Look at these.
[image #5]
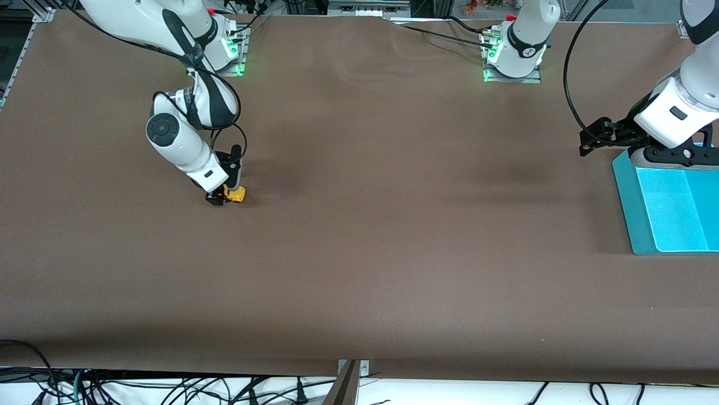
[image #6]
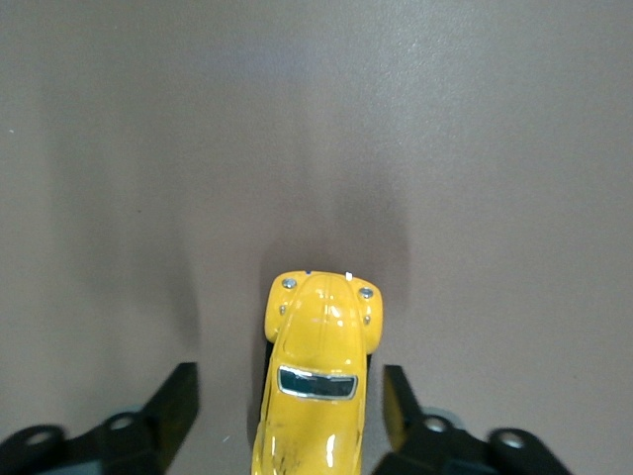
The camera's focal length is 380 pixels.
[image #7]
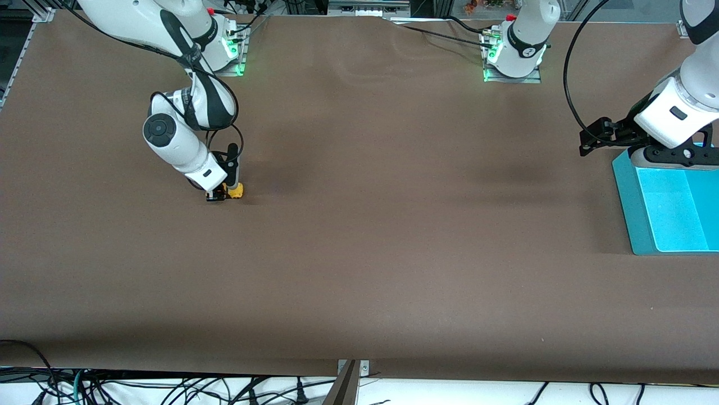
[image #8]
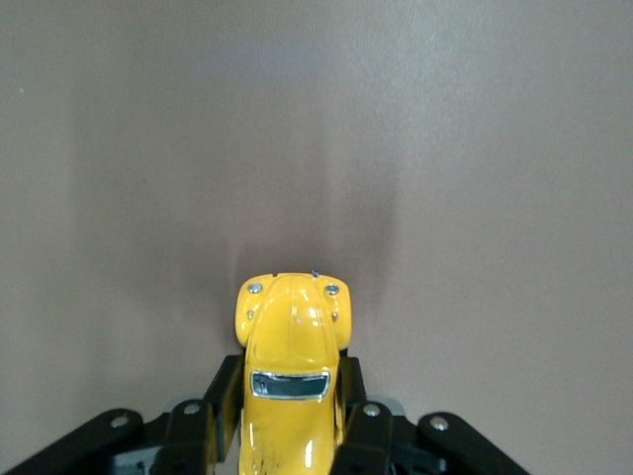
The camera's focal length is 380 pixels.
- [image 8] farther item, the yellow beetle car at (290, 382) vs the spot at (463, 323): The spot at (463, 323).
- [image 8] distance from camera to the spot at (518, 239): 17 centimetres.
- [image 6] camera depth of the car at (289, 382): 13 centimetres.
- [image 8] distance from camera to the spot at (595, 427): 18 centimetres.
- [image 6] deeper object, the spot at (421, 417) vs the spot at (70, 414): The spot at (70, 414).
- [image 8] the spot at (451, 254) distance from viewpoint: 17 centimetres.
